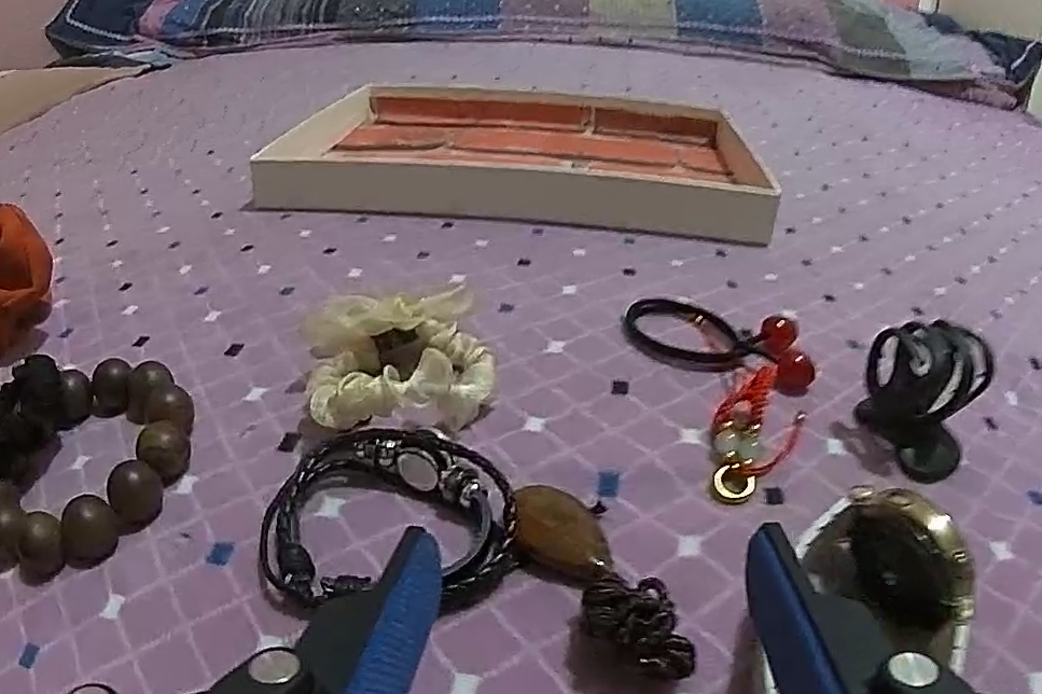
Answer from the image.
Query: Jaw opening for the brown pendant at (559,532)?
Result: 0.9 inches
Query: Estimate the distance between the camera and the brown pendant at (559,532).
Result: 6.9 inches
